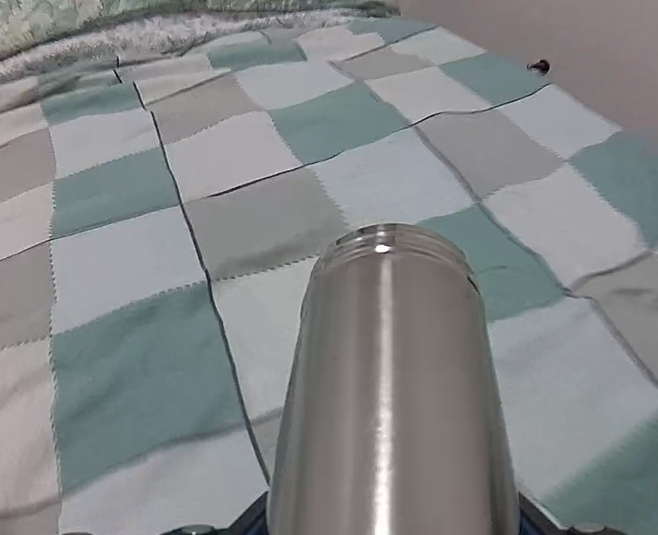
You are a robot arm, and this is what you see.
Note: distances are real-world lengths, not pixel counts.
[INFO] point 556,22 ↔ point 203,363 distance: 165.3 cm
[INFO] point 556,22 camera distance: 151.2 cm
[INFO] the green-and-grey checked bed at 114,376 camera distance: 27.8 cm
